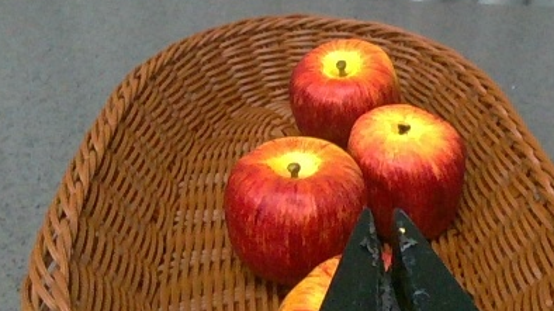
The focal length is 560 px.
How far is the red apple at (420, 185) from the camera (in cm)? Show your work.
Real span ~ 7.5 cm
Opposite edges: (391, 104), (438, 234)
Span in pixels = sqrt((438 - 391)**2 + (234 - 104)**2) = 138 px
Depth = focal length * real span / span in pixels = 560 * 7.5 / 138 = 30.4 cm
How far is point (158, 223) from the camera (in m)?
0.31
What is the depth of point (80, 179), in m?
0.27
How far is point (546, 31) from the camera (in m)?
0.61
